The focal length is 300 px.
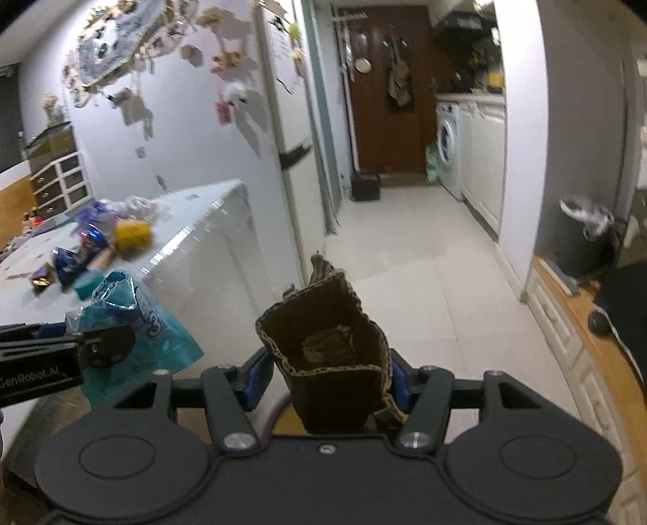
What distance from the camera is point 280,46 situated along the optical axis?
994mm

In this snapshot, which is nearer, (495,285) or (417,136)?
(495,285)

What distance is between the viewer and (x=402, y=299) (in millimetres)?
1408

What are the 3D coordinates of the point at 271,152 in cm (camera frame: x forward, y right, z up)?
(110.3, -23.3, 51.0)

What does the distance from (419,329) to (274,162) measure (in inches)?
35.82

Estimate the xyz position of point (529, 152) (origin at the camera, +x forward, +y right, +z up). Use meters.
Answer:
(0.998, 0.850, 0.549)

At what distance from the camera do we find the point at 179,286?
1.262 ft

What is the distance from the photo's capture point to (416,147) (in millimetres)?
2854

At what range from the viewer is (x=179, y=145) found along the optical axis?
1105mm

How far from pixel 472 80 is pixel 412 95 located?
25.98 inches

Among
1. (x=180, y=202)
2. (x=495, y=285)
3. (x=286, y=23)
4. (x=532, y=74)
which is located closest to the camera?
(x=180, y=202)

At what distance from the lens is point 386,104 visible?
264.7 cm

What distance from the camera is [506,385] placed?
0.076m

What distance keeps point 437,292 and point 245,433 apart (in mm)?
1454

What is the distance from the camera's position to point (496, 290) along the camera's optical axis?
4.410 feet

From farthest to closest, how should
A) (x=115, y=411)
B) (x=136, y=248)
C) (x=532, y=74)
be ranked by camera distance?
(x=532, y=74) > (x=136, y=248) > (x=115, y=411)

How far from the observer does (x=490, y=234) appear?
1.755 metres

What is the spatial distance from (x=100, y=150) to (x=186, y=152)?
23.14 inches

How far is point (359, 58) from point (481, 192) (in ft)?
6.170

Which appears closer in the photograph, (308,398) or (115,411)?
(115,411)

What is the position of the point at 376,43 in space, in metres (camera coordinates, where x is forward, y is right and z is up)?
(2.305, 0.460, 2.388)

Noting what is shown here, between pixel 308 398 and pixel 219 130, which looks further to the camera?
pixel 219 130

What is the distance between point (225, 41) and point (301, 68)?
556 millimetres
